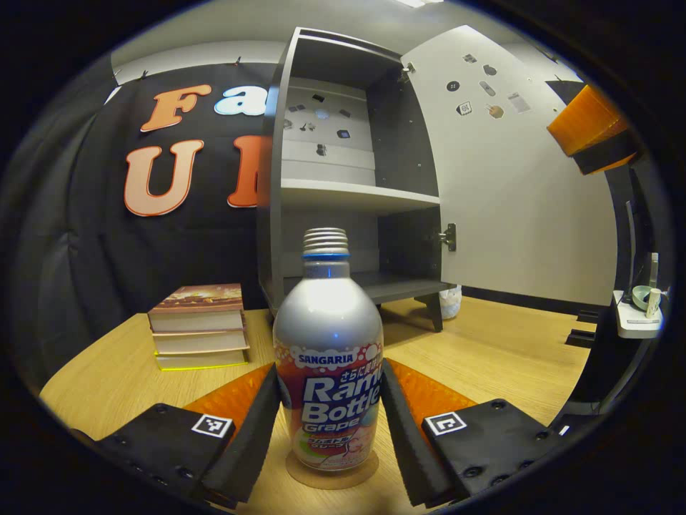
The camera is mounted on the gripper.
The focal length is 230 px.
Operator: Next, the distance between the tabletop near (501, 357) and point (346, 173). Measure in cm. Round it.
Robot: 67
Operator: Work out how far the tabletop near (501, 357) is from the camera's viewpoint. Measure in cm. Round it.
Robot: 32
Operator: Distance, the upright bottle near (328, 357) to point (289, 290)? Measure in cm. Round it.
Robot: 38
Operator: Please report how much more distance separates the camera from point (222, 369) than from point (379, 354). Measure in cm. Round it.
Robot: 22
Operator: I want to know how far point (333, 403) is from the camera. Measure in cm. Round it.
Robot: 9
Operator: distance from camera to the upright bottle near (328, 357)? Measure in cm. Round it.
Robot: 9
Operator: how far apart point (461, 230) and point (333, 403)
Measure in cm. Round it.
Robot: 42
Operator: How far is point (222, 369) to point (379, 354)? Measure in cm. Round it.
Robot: 36
